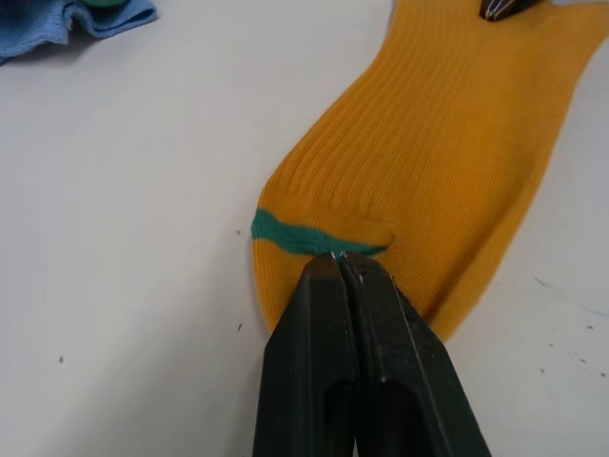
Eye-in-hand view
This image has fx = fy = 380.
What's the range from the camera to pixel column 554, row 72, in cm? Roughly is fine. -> 14 centimetres
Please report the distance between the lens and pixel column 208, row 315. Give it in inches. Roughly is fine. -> 4 inches
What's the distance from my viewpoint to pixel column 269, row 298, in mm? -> 95 millimetres
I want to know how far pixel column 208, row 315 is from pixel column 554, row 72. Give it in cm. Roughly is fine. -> 15 centimetres
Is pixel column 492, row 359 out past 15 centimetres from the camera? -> no
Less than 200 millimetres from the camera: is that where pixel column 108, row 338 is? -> yes
